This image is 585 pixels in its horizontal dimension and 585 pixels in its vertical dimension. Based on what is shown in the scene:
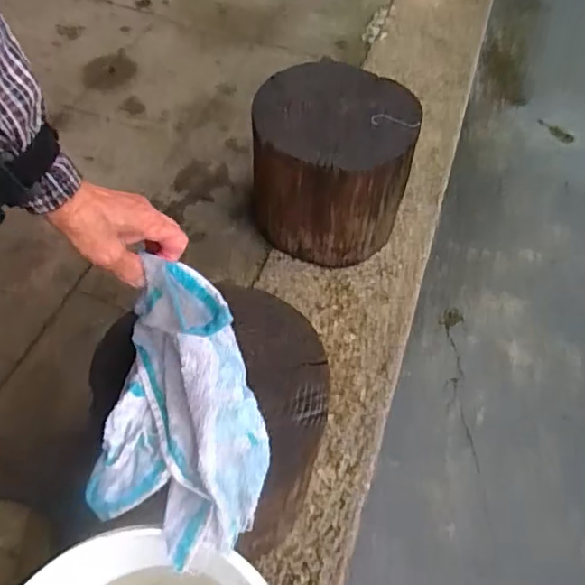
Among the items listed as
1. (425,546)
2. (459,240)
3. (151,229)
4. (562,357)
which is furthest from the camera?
(459,240)

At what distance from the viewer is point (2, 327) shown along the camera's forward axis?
94.0 centimetres

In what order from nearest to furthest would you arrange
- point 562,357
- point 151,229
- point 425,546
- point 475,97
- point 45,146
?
point 45,146 < point 151,229 < point 425,546 < point 562,357 < point 475,97

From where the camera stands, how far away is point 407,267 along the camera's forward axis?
1.016 meters

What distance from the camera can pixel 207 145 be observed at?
47.05 inches

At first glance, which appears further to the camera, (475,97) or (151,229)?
(475,97)

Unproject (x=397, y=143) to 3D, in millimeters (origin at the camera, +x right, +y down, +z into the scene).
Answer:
(166, -237, 853)

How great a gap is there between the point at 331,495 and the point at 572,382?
53.8 centimetres

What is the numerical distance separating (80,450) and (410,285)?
602mm

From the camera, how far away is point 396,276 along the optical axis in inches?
39.49

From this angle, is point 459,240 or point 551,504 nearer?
point 551,504

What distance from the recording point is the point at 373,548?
83.2 centimetres

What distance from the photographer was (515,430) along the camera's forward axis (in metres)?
0.967

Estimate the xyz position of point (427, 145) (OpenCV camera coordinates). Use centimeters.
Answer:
(30.2, -33.1, 121.6)

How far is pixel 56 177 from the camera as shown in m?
0.373

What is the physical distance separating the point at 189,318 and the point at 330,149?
1.559 ft

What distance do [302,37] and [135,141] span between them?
56.2 centimetres

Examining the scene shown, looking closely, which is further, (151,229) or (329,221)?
(329,221)

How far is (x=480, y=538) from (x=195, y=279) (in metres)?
0.670

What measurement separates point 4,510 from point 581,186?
4.414ft

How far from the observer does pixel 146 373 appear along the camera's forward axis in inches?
20.99

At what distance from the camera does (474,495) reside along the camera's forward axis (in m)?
0.900

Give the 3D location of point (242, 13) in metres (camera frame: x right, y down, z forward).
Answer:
(-0.145, -0.807, 1.531)
